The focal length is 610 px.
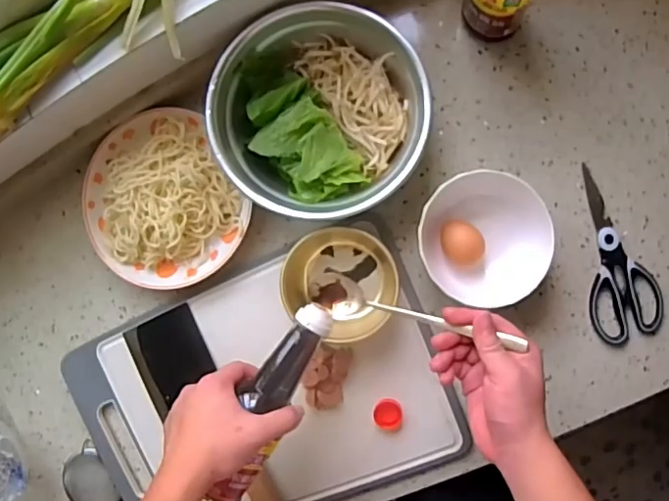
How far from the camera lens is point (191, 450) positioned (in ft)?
1.572

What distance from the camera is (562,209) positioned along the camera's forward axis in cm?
63.0

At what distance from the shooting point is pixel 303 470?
66.5 centimetres

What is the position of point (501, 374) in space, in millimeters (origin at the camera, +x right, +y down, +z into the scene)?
(140, 100, 484)

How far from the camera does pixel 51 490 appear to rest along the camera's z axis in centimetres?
72.3

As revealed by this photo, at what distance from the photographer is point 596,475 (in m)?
1.400

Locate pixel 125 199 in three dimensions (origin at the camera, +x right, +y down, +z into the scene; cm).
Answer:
(-22.8, -6.1, 63.9)

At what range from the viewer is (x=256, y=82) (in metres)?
0.626

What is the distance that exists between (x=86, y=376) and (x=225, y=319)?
201 mm

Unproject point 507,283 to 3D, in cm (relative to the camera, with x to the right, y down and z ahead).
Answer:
(17.5, 3.0, 59.4)

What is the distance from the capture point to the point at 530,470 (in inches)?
18.12

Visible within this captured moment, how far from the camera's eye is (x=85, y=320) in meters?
0.712

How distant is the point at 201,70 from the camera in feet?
2.060
